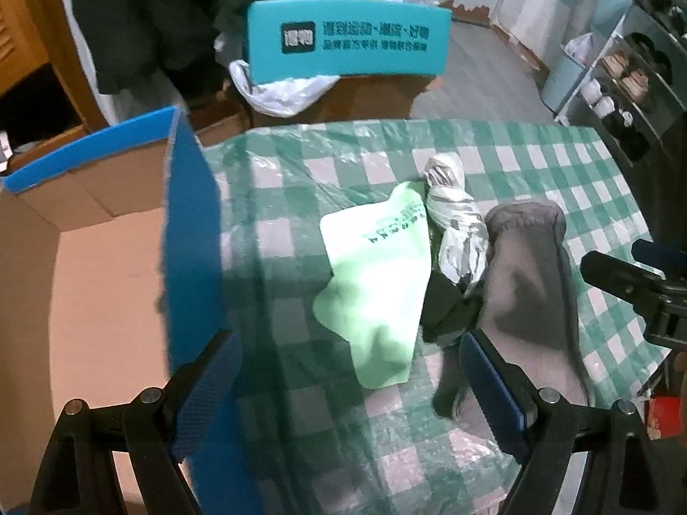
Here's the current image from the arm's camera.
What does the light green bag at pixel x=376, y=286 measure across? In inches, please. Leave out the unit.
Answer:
3.1
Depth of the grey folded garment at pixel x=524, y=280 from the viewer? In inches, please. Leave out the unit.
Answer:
8.2
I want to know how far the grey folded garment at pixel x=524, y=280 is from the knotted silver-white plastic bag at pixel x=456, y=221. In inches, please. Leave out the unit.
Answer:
3.0
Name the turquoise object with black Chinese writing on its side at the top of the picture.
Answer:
A cardboard box
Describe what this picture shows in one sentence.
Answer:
Black gripper jaws reach over a table with a green and white checked cover, where a light green item, a twisted silver-white plastic bag and a grey folded fabric item lie beside an open cardboard box with blue outer sides.
